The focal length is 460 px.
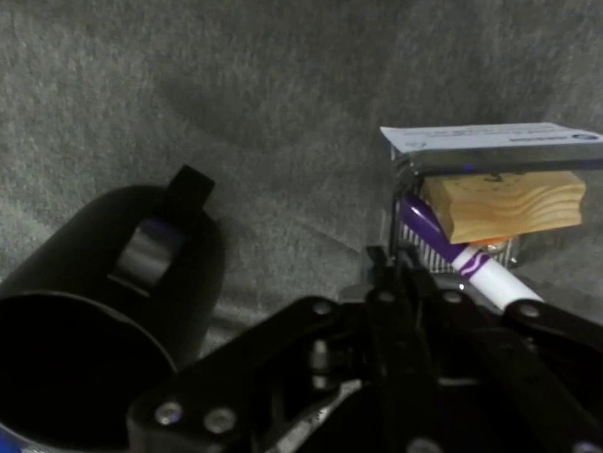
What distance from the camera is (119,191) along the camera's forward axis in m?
0.231

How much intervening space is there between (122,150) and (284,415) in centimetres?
17.6

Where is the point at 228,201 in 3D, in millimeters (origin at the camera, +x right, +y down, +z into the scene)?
(-39, -14, 248)

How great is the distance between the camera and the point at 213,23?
0.205m

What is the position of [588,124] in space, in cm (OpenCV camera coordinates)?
(13.6, -4.8, 21.6)

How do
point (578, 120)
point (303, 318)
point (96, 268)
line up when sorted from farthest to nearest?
point (578, 120)
point (96, 268)
point (303, 318)

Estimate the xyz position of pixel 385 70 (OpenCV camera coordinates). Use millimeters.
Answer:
(38, -71, 209)

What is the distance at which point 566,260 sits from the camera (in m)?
0.254

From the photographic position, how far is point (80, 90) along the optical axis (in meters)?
0.224

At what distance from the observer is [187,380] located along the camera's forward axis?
0.304 feet

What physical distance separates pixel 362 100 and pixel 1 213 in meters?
0.206

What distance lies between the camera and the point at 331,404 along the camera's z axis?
12.2 centimetres

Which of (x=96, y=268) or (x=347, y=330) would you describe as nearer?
(x=347, y=330)

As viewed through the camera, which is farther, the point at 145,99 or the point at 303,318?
the point at 145,99

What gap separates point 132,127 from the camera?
231 mm

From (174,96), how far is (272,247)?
9.4cm

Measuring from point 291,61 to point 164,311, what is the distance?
0.402ft

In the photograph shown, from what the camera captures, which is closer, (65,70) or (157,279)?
(157,279)

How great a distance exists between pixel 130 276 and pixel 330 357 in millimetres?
85

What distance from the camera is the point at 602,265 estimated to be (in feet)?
0.836

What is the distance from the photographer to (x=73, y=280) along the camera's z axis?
0.158 m

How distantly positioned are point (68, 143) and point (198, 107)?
71mm

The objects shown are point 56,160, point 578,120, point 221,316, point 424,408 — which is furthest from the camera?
point 221,316
